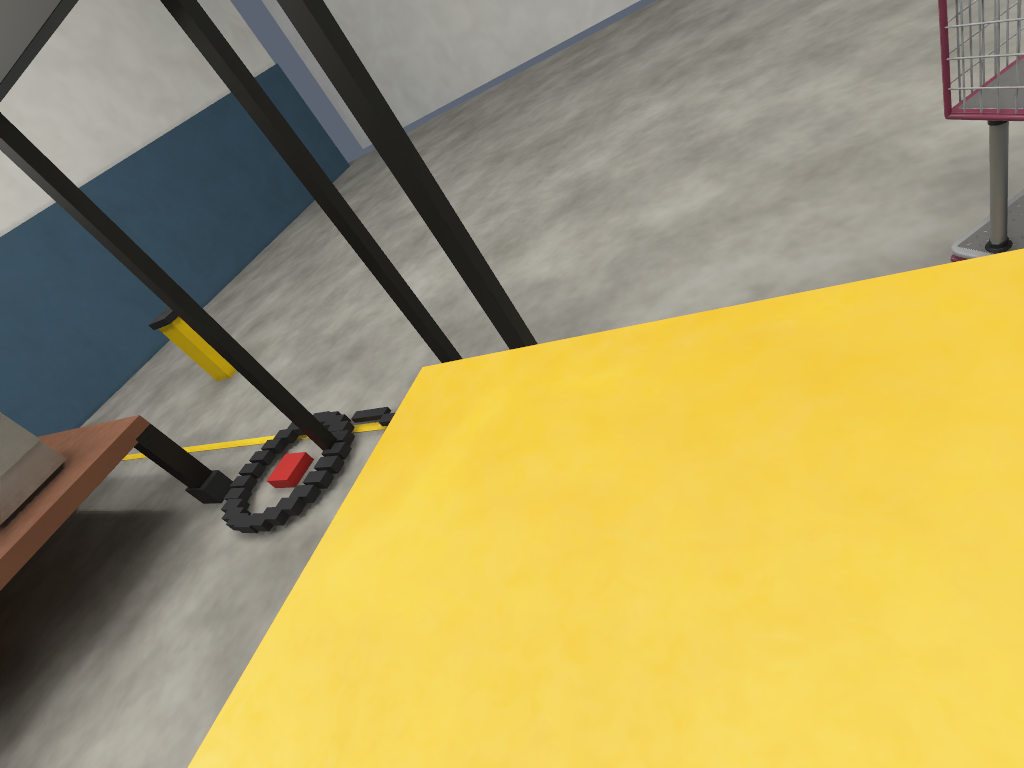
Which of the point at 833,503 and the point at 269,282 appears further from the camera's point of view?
the point at 269,282

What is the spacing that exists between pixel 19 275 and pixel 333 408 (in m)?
4.371

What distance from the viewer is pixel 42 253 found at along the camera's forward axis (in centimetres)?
530.7

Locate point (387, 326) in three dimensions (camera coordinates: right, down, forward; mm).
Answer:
(-750, -346, 3361)

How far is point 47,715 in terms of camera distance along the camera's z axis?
224.3 centimetres

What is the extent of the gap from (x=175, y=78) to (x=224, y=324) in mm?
3485

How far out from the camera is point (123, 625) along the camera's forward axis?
2441mm

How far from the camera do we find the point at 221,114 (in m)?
7.009

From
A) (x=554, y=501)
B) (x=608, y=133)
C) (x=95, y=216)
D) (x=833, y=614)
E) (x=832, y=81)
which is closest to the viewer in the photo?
(x=833, y=614)

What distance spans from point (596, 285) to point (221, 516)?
209.7 cm

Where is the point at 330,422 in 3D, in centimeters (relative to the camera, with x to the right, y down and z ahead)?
(-87.1, 18.5, 267.8)

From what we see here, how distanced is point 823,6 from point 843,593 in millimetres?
4377

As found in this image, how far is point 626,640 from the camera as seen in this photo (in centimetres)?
49.2

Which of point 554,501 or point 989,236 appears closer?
point 554,501

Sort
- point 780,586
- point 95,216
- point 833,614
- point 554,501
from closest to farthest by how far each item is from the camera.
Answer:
point 833,614, point 780,586, point 554,501, point 95,216

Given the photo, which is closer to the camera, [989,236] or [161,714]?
[989,236]

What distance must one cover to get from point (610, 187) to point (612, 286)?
103.9cm

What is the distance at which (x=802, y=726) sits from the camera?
38.8cm

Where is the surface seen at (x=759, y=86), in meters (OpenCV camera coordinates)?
(1.399, -1.682, 3.156)

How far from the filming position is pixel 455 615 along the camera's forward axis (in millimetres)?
603

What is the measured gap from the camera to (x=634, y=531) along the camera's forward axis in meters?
0.566

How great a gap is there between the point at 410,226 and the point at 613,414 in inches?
168.37

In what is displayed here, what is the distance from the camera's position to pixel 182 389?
14.973 ft
